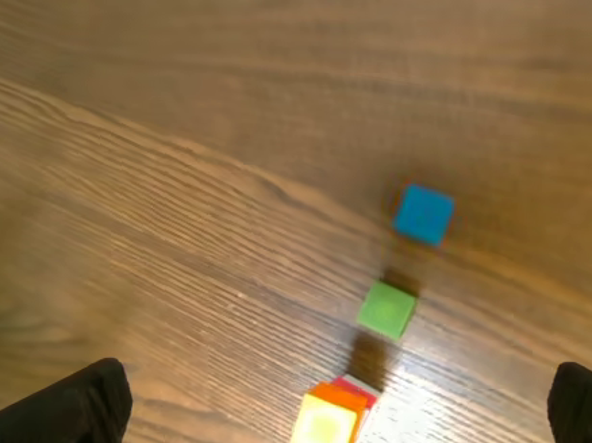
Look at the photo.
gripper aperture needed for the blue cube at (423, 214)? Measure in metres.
Just about 0.032m.
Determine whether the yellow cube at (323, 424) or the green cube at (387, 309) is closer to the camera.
The yellow cube, by the look of it.
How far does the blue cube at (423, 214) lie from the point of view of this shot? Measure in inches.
10.0in or so.
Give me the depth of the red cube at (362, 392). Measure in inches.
It's 9.5in away.
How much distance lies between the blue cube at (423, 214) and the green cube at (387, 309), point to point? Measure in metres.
Roughly 0.059m.
